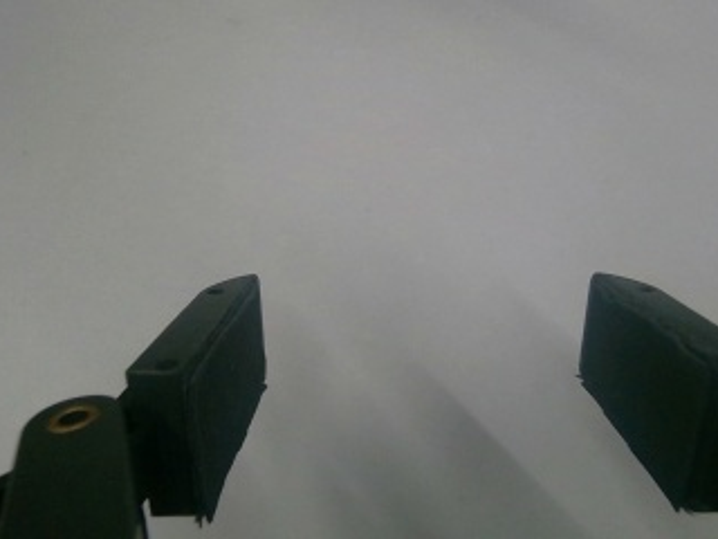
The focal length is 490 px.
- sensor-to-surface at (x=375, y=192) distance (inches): 6.8
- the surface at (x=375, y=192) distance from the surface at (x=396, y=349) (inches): 2.4
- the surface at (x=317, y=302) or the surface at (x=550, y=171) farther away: surface at (x=550, y=171)
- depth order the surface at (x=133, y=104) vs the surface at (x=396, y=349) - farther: surface at (x=133, y=104)
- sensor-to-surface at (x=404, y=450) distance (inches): 4.9
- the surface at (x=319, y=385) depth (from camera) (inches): 5.3
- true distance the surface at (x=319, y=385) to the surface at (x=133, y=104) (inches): 5.5
